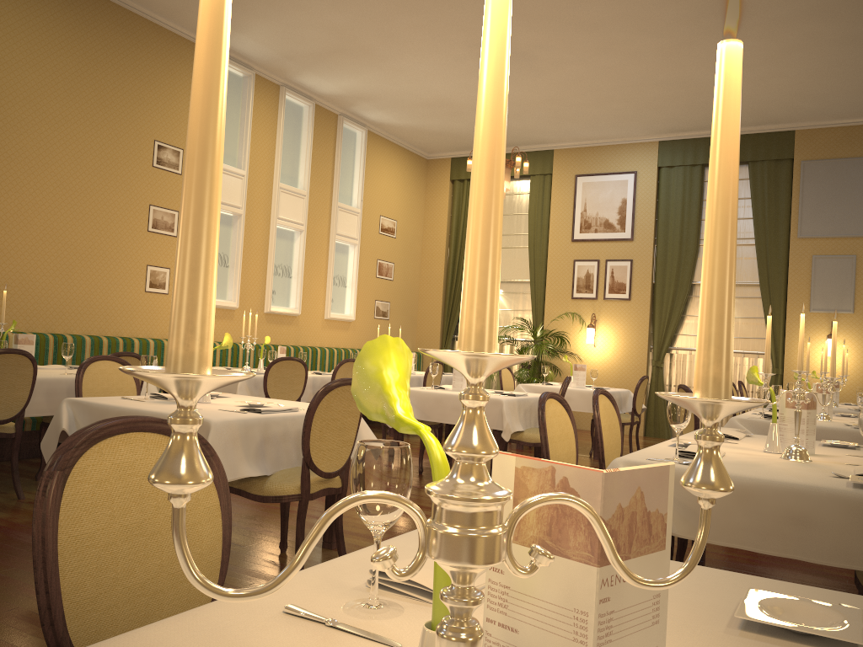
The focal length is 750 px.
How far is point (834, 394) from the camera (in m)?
8.143
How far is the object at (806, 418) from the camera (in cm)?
326.4
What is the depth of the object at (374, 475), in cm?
103.3
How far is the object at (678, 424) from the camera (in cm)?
280.6
